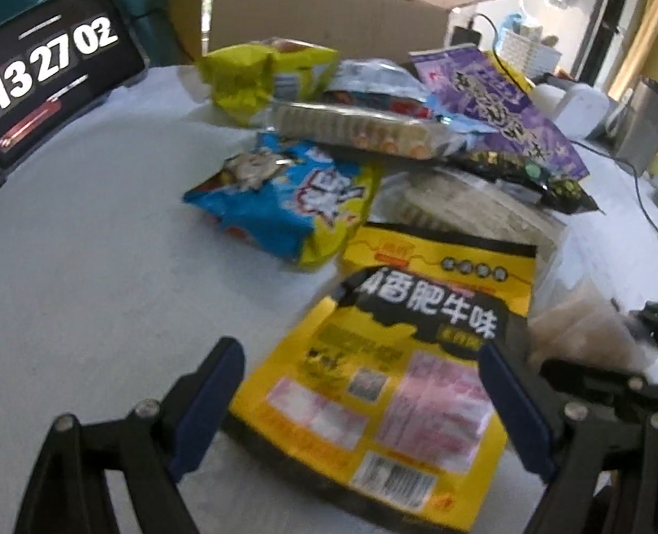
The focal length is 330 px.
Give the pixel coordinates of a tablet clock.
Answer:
(49, 69)

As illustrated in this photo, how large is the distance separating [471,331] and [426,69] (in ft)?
0.88

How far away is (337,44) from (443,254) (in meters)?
0.25

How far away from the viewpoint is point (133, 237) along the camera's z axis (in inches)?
7.07

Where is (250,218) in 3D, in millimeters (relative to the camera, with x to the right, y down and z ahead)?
(-42, -26, 171)

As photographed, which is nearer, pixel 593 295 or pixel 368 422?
pixel 368 422

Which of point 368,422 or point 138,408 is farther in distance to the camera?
point 368,422

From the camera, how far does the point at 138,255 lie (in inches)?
6.76

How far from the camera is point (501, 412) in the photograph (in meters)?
0.09

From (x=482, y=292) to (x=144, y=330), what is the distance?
171 millimetres

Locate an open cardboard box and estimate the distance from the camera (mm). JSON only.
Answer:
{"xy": [329, 15], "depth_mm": 261}

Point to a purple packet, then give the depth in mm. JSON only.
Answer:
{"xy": [496, 107], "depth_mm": 259}

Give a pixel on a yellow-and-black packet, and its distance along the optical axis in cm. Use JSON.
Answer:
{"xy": [404, 338], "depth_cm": 13.9}

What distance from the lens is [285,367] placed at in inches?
5.42

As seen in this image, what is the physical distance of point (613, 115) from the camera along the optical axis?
352mm

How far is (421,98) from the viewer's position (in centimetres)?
22.0

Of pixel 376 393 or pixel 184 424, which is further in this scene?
pixel 376 393

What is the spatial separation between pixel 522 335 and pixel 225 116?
1.005ft

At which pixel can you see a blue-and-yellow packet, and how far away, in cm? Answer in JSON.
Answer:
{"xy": [296, 198], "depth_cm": 17.1}

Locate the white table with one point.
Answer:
(65, 257)

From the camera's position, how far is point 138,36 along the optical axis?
0.33m

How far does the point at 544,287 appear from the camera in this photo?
7.36 inches

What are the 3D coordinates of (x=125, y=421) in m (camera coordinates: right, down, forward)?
(-0.054, 0.040, 0.067)
